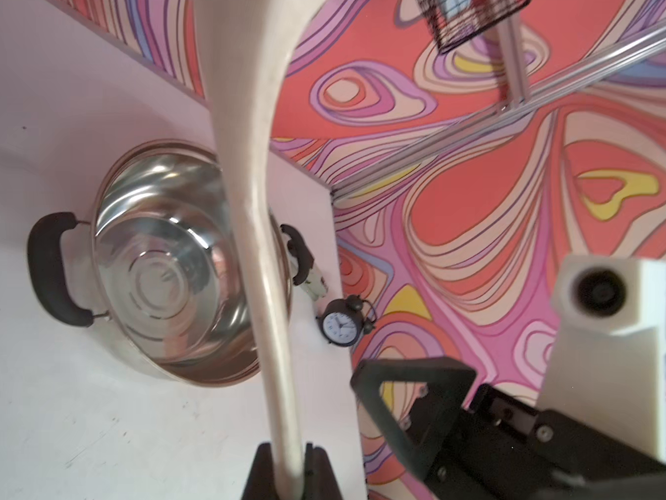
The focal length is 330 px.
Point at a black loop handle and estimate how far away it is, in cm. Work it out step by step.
Pixel: (46, 261)
Endpoints: (48, 214), (66, 323)
Span in pixels = sqrt((66 - 48)^2 + (323 - 214)^2) = 110 px
True span ≈ 7.9 cm
Depth = focal length * true span / span in pixels = 330 * 7.9 / 110 = 23.7 cm
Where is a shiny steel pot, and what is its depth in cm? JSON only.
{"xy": [168, 277], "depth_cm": 45.5}
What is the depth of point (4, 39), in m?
0.366
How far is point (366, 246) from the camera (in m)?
0.891
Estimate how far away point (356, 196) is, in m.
0.938
